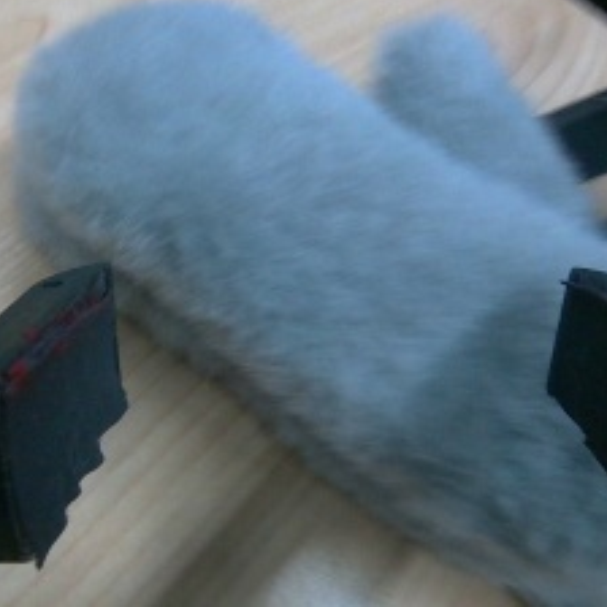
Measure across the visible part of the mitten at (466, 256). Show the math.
True span ≈ 9.6 cm
Endpoints: (304, 457), (557, 146)
Apparent span = √((557 − 304)² + (457 − 146)²) = 401 px
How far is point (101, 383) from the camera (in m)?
0.087
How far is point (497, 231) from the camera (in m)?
0.117
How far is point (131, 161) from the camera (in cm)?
11.9
